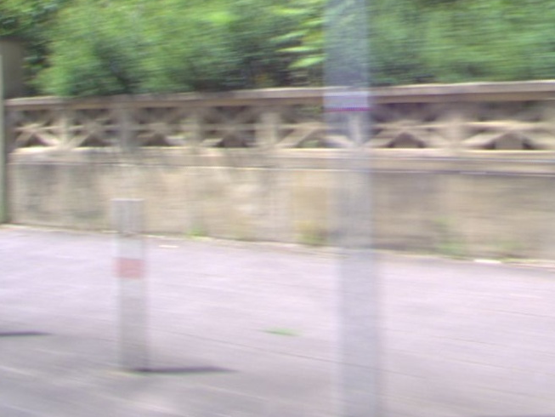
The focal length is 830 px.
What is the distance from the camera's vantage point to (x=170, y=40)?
8457mm

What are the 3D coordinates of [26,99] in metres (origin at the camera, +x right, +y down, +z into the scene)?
(-2.82, -1.22, 9.91)

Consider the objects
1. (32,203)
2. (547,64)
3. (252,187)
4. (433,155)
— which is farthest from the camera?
(32,203)

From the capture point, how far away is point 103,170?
908 cm

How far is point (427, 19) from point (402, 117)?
4.70 ft

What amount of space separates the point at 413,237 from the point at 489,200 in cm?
77

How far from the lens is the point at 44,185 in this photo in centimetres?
965

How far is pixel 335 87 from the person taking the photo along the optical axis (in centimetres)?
752

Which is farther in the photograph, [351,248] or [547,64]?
[351,248]

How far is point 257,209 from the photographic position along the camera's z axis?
7962mm

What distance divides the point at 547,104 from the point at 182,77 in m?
3.78

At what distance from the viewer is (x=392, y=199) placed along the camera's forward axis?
7.12 meters

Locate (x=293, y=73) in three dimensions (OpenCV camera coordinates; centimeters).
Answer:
(16, -128, 824)

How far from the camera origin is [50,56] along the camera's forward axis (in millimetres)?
10502

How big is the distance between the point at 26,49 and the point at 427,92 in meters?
5.51

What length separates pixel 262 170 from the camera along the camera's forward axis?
7.88 meters

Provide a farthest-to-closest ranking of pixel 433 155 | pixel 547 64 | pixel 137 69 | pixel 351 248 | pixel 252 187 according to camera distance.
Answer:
pixel 137 69, pixel 252 187, pixel 351 248, pixel 433 155, pixel 547 64

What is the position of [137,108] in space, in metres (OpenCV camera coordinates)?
(-1.42, -0.99, 8.78)

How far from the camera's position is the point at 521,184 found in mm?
6406

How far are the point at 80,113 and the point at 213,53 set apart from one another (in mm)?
1948

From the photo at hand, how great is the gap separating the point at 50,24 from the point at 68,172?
2.21 metres

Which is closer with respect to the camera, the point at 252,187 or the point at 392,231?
the point at 392,231

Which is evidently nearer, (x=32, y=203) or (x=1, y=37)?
(x=32, y=203)
